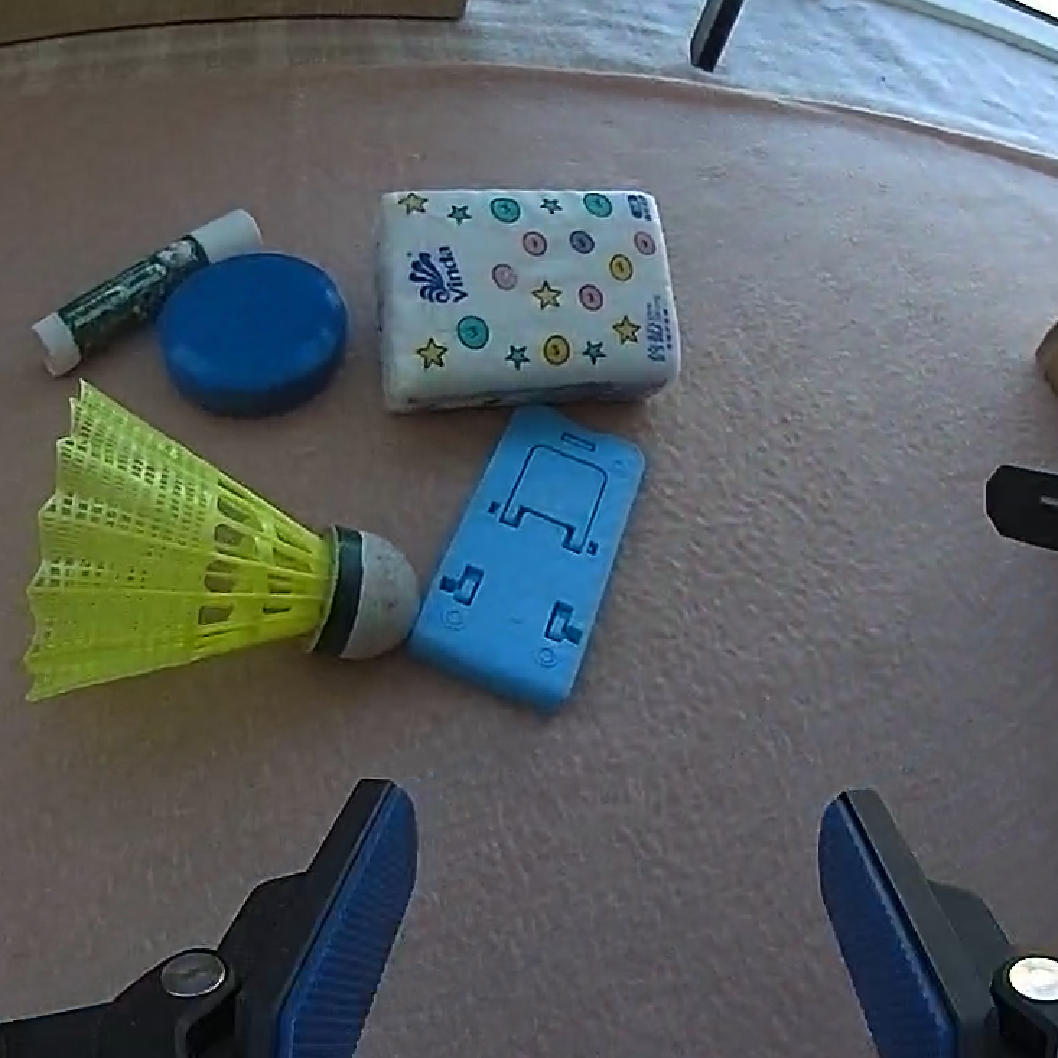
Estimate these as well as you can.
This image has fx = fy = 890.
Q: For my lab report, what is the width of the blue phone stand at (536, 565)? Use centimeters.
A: 3.8 centimeters
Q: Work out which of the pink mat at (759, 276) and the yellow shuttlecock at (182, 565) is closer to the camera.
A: the yellow shuttlecock
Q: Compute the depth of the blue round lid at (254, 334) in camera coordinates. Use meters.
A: 0.205 meters
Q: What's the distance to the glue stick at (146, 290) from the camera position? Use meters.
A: 0.202 meters
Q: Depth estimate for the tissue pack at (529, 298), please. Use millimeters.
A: 209 millimeters
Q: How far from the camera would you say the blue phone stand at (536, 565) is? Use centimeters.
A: 20.3 centimeters
